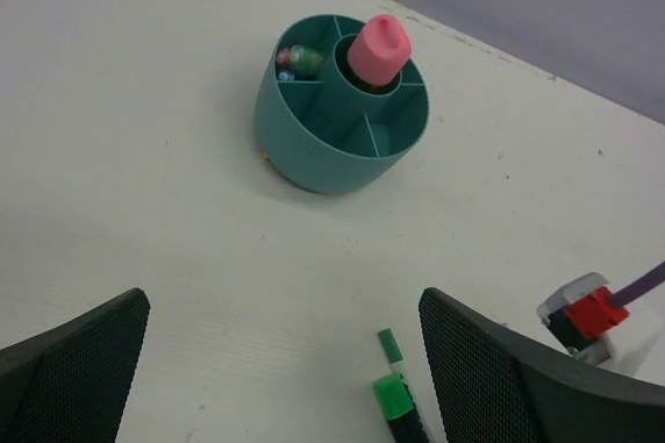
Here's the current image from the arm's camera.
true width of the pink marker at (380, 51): 4.0 cm
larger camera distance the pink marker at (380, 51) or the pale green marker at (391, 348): the pale green marker
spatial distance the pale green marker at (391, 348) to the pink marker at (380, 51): 25.4 cm
